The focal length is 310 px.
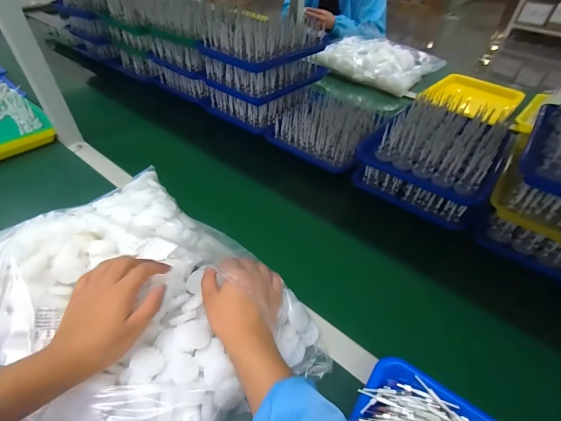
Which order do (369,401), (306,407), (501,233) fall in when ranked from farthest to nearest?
(501,233) > (369,401) > (306,407)

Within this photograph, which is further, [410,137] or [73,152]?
[73,152]

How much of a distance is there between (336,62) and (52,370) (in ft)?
3.876

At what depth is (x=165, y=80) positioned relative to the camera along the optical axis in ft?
3.284

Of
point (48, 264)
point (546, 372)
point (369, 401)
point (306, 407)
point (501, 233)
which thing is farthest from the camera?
point (546, 372)

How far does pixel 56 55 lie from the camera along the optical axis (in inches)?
63.06

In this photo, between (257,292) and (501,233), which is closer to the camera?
(257,292)

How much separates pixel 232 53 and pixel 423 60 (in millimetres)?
756

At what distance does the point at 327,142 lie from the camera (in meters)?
0.725

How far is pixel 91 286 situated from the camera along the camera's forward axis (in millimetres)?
378

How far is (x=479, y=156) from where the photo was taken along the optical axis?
55.9 cm

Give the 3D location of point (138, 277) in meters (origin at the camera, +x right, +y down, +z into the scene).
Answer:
(-0.179, 0.084, 0.387)

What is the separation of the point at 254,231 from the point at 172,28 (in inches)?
24.66

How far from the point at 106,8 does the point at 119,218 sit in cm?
91.6

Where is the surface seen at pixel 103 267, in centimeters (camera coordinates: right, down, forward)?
(-22.9, 7.3, 39.6)

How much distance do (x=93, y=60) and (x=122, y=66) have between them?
20.2 centimetres

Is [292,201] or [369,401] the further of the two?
[292,201]

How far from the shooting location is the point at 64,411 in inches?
13.17

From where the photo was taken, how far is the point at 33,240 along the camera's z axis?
0.436m

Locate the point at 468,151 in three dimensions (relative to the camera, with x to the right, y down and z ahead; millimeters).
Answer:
(348, -109, 568)

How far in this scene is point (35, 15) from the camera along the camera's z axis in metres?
1.625

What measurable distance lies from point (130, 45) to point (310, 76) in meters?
0.633

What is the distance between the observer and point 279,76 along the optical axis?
2.665 feet
